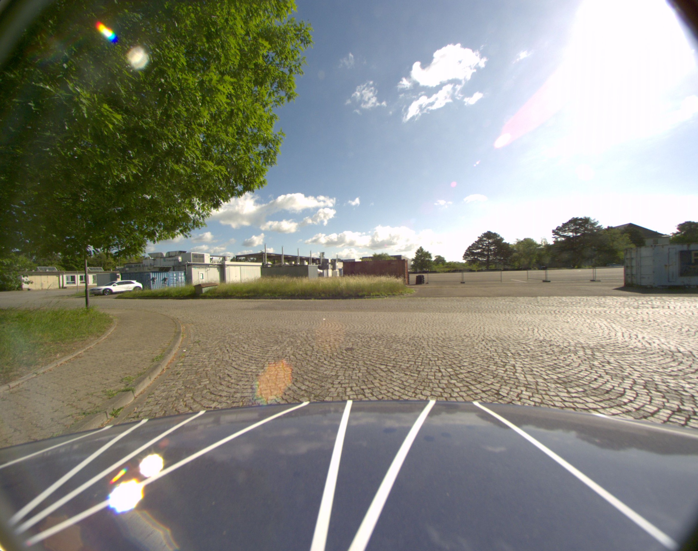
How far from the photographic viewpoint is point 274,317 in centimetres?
990

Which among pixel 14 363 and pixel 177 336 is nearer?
pixel 14 363

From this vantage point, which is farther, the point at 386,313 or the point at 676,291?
the point at 676,291

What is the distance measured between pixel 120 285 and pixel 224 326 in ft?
101

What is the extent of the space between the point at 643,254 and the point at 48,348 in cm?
2679

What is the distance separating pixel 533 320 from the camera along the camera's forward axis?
7351 mm

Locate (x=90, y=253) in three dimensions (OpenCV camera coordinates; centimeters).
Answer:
(-576, -54, 542)

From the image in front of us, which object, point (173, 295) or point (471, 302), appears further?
point (173, 295)

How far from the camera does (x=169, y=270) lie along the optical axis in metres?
34.6

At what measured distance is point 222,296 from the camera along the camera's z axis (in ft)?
64.2

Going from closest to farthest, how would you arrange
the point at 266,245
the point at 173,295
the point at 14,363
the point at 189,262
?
the point at 14,363 < the point at 173,295 < the point at 189,262 < the point at 266,245

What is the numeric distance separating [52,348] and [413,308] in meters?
10.4

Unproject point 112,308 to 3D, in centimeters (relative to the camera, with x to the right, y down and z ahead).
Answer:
(-1510, 194, 1555)

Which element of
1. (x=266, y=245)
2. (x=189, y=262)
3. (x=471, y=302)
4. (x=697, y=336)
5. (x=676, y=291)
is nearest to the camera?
(x=697, y=336)

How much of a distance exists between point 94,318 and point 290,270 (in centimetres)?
1771

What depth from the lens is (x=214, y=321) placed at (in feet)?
31.2

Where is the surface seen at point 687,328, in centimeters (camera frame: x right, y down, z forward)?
(817, 122, 594)

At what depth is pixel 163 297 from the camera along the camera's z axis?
2165 centimetres

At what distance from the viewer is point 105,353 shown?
5.45 metres

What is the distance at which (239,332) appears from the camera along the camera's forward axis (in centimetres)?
758

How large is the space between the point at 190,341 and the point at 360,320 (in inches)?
199

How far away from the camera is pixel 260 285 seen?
19.7 meters

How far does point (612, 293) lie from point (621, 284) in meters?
6.72
